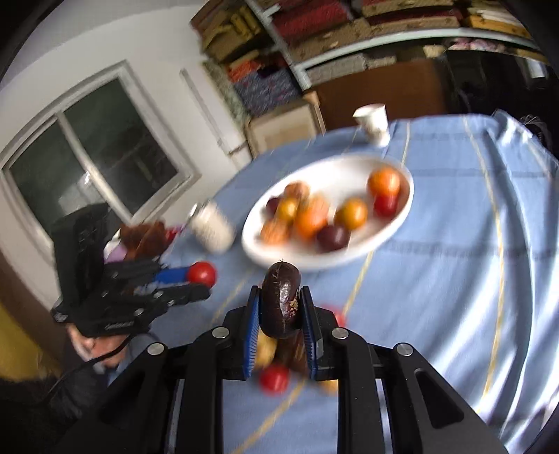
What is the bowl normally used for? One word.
Serving

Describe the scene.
A gripper holds a dark, oval fruit-like item above a table with a blue striped cloth. A white bowl of colorful fruit sits on the table, with more fruit lying below the gripper. At the left another black gripper holds a small red round item, and shelves and a window are in the background.

What is the Euclidean distance between pixel (191, 168) and pixel (448, 137)? Measure in cm. No need to be exact.
153

Are the camera and the dark purple fruit seen at (281, 300) more than 8 centimetres apart?
Yes.

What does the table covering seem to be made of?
Woven fabric

Does the camera see pixel (115, 340) from a shorter distance than pixel (188, 163)?
Yes.

